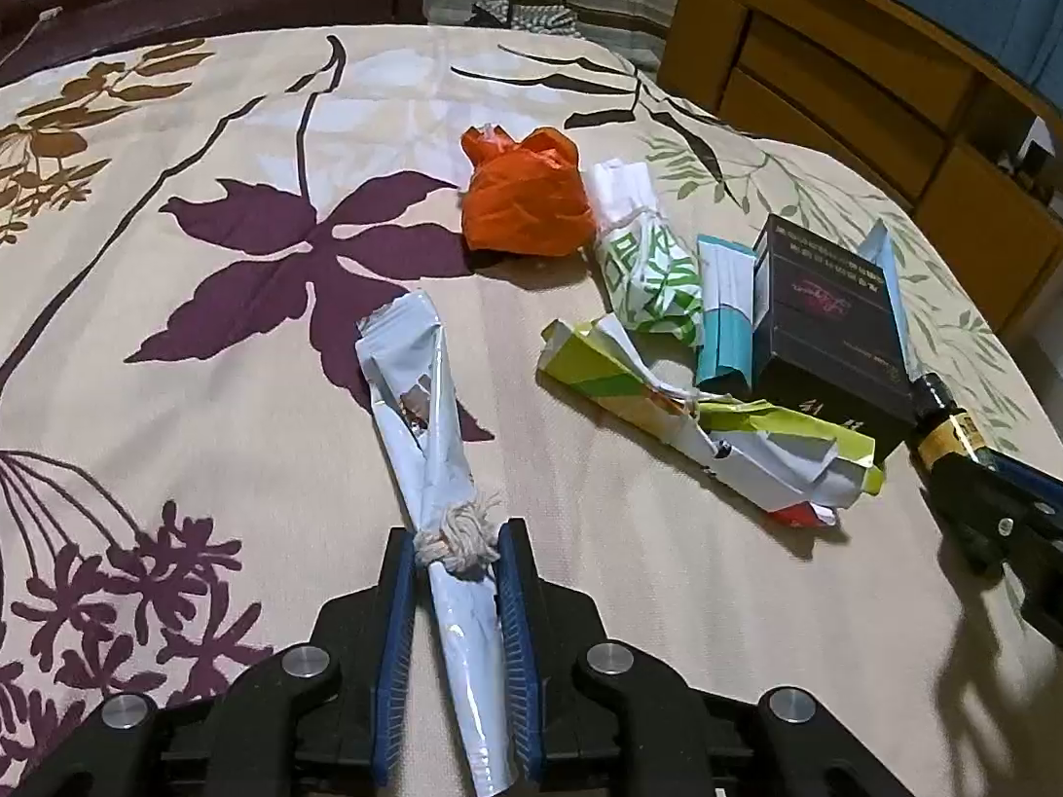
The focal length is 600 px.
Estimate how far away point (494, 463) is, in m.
0.14
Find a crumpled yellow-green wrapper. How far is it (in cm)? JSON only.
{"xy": [720, 427], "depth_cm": 14.0}
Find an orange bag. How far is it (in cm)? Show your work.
Pixel: (526, 194)
Edge pixels: (465, 193), (585, 191)
Apparent span = √((585 − 465)² + (193 − 191)²) = 120 px
Actual span ≈ 3.7 cm
Distance = focal length × actual span ÷ apparent span = 600 × 3.7 ÷ 120 = 18.5 cm
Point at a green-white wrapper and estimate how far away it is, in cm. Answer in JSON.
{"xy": [647, 271], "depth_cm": 15.6}
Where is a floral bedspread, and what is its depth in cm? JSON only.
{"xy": [58, 349], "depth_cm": 15.0}
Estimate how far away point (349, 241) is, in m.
0.19
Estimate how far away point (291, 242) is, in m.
0.19
